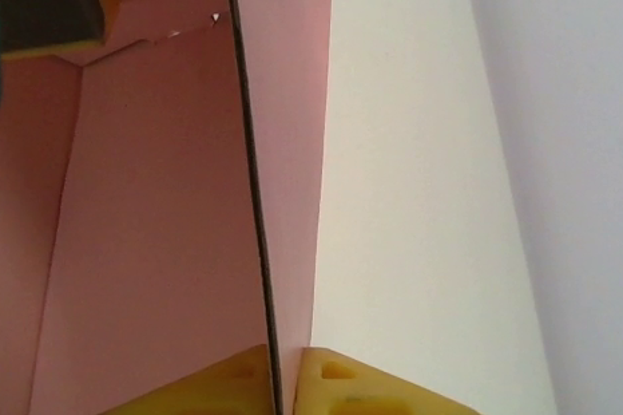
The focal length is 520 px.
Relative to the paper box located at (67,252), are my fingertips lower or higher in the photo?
In the photo, the fingertips appear lower than the paper box located at (67,252).
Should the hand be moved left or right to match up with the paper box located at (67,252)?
I'd say left.
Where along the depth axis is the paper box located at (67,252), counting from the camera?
Estimated at 0.17 m.
